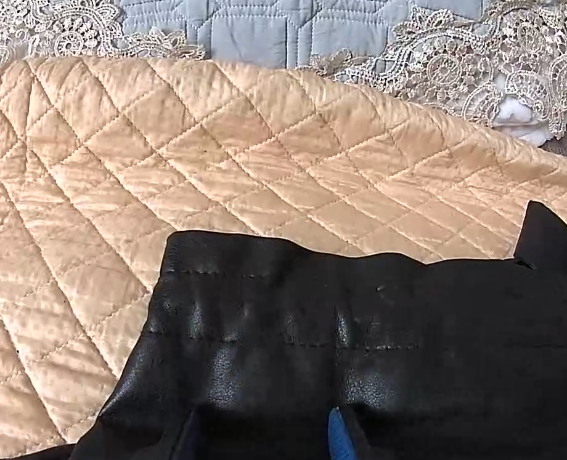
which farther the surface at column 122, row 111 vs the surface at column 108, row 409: The surface at column 122, row 111
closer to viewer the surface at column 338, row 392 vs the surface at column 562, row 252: The surface at column 338, row 392
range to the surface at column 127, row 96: 19 centimeters
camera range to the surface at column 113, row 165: 20 centimeters
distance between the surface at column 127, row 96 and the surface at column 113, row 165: 4 centimeters
